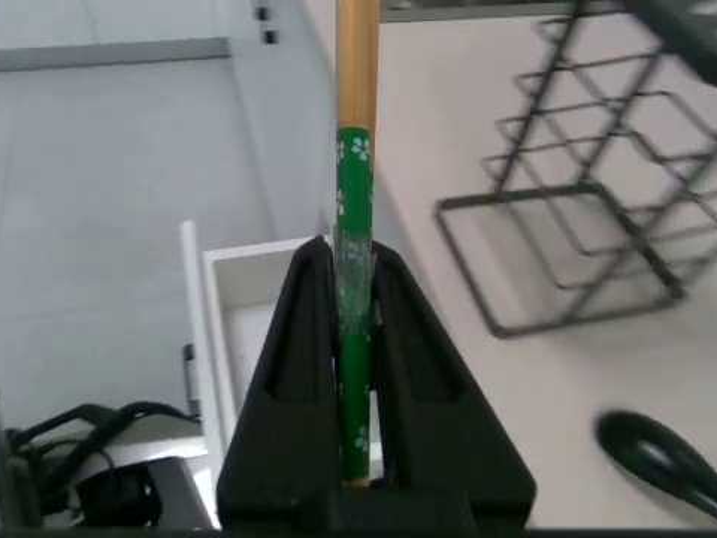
The distance between the lens and the spot at (266, 35) is 0.931 meters.
Subtracting the depth of the spoon at (659, 458) from that of the rack at (584, 195) gives 0.141 meters.
The spoon at (659, 458) and the spot at (265, 166) sit about 1.112 meters from each other.
Between the spot at (168, 56) and the spot at (60, 177), the one more in the foreground is the spot at (60, 177).
The depth at the spot at (178, 311) is 1.158 meters.
The spot at (3, 172) has a depth from the camera of 1.341 meters.
The z-distance from the camera to the spot at (683, 440) is 0.290 meters.
